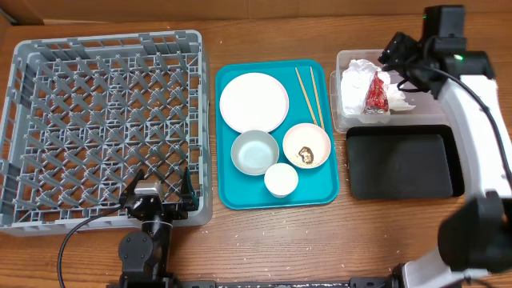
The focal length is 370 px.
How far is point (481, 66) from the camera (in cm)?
52.0
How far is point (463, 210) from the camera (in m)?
0.446
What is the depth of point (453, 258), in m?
0.470
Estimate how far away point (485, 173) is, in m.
0.443
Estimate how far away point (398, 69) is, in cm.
70.4
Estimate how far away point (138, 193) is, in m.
0.763
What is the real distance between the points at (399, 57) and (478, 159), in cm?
30.4
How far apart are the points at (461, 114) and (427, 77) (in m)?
0.079
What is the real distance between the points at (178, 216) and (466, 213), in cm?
49.7
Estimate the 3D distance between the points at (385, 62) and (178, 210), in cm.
49.8
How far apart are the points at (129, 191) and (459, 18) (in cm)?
64.9
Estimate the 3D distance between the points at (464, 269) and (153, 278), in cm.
47.2
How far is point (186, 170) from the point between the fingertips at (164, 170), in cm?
5.3
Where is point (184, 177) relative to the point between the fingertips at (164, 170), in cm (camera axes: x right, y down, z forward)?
4.8, 1.2, -3.2
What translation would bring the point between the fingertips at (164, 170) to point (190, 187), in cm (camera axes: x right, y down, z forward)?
5.8, 3.5, -1.3
